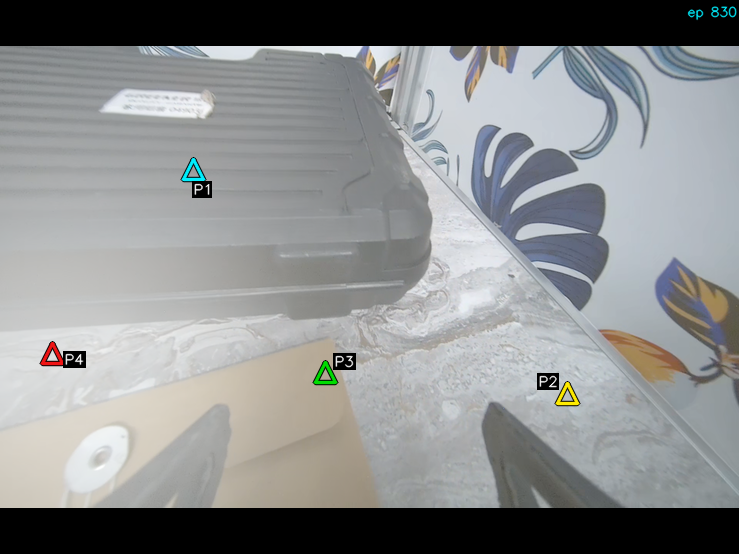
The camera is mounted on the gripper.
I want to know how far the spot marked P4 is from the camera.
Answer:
150 millimeters or so.
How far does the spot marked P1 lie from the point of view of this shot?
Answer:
It's roughly 148 millimeters from the lens.
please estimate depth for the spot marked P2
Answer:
Around 170 millimeters.
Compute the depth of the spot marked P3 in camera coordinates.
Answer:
I'd say 160 millimeters.
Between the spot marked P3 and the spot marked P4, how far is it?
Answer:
About 159 millimeters apart.
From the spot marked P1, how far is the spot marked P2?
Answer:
It's about 268 millimeters.
